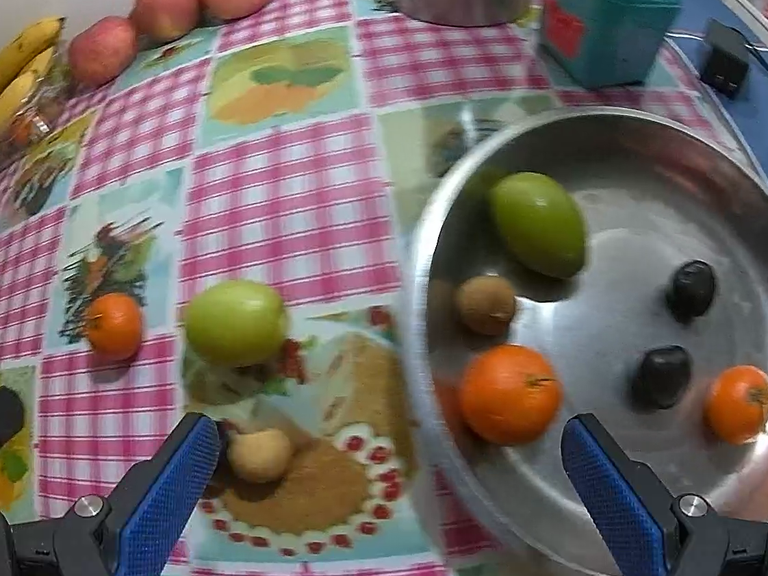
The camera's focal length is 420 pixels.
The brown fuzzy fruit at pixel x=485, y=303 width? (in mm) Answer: 27 millimeters
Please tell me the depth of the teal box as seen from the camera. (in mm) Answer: 187 millimeters
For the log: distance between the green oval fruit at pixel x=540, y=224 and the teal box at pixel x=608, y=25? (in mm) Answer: 149 millimeters
